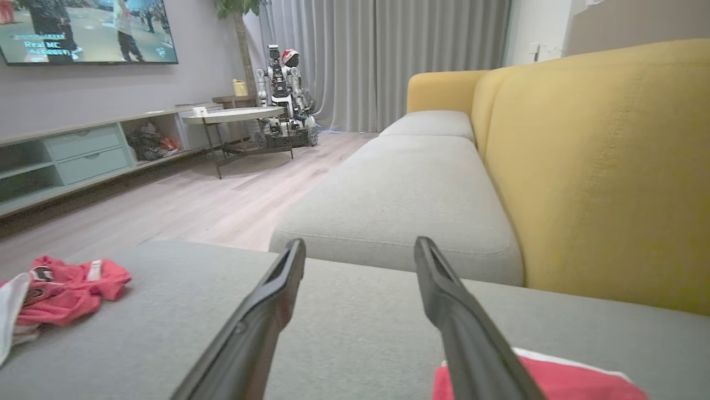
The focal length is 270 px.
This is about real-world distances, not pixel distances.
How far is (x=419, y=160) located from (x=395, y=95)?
2403 mm

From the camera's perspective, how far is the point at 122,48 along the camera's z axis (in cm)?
187.3

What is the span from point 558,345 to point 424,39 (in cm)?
311.6

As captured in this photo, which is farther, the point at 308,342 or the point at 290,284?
the point at 308,342

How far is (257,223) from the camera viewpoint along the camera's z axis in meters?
1.337

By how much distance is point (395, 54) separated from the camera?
2.931 meters

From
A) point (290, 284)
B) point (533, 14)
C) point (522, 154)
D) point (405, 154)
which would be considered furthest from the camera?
point (533, 14)

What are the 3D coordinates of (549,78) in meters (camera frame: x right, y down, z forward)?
(0.417, -0.261, 0.581)

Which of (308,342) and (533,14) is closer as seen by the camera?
(308,342)

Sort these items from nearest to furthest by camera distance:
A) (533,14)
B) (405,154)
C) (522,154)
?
(522,154)
(405,154)
(533,14)

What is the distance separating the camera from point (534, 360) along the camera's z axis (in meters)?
0.224

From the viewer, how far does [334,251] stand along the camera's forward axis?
0.567 metres

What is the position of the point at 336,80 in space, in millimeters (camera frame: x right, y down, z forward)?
(-210, -1396, 3251)

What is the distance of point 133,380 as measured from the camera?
0.872ft

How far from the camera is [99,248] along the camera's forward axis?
1.230 meters

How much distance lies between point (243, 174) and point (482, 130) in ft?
5.386

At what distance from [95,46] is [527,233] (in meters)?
2.593

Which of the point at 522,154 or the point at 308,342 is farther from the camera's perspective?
the point at 522,154

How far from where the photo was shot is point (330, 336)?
0.303 metres

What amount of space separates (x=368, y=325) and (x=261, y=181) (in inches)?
68.59

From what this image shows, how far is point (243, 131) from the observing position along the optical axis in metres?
3.106

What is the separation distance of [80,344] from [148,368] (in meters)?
0.113

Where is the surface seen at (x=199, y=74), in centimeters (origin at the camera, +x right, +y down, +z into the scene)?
(-144.9, -117.4, 255.1)
